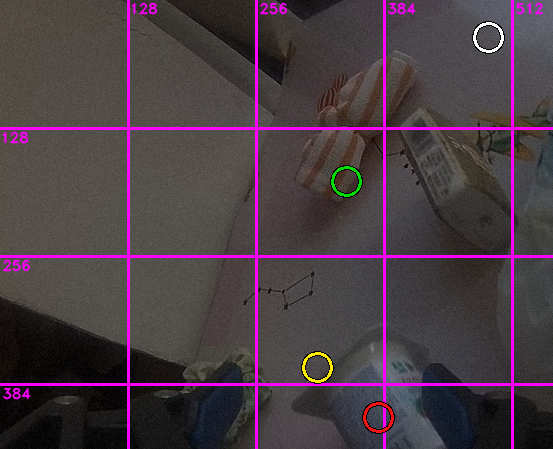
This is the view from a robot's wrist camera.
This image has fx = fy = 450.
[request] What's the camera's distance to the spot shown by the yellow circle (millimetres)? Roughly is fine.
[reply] It's roughly 283 mm from the lens.
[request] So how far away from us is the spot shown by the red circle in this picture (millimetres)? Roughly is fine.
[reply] Approximately 165 mm.
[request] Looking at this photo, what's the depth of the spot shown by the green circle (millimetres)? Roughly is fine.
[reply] I'd estimate 323 mm.
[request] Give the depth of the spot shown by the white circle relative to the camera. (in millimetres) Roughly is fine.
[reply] About 300 mm.
